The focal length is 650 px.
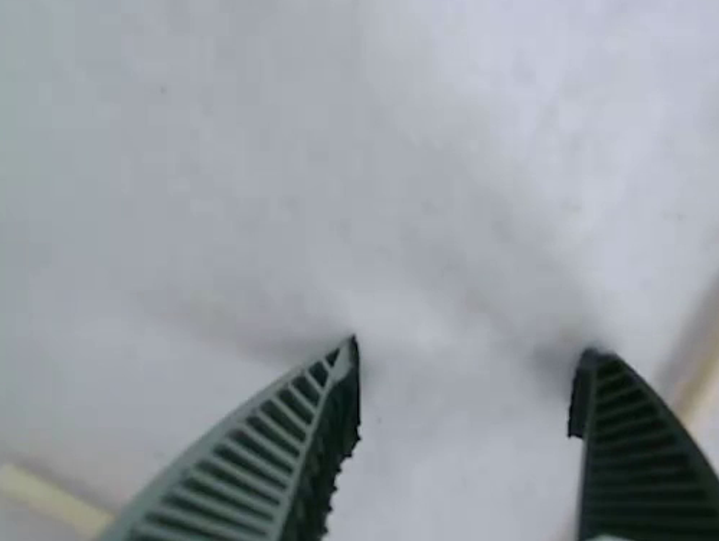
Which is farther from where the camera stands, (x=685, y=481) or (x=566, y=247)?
(x=566, y=247)

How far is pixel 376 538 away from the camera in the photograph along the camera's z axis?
6.32 inches

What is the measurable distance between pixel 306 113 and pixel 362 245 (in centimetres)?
2.8

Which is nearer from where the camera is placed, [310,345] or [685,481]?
[685,481]

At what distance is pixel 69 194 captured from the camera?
12.9 cm

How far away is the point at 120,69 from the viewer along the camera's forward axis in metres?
0.119

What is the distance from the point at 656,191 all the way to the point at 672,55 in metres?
0.025

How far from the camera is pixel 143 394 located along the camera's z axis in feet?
0.481

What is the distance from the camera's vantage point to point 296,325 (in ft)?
0.452

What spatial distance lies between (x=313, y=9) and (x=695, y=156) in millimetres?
75

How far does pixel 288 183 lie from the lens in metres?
0.125

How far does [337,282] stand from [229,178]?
3.0 cm

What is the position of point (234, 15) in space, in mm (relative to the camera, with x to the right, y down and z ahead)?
(-22, -45, 114)

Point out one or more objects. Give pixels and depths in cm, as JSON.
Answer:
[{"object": "table", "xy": [369, 114], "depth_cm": 12.0}]

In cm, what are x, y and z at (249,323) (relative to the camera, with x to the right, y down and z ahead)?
(-2.3, 1.1, 13.8)

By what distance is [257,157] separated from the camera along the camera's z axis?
124 millimetres

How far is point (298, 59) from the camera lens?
0.116 meters
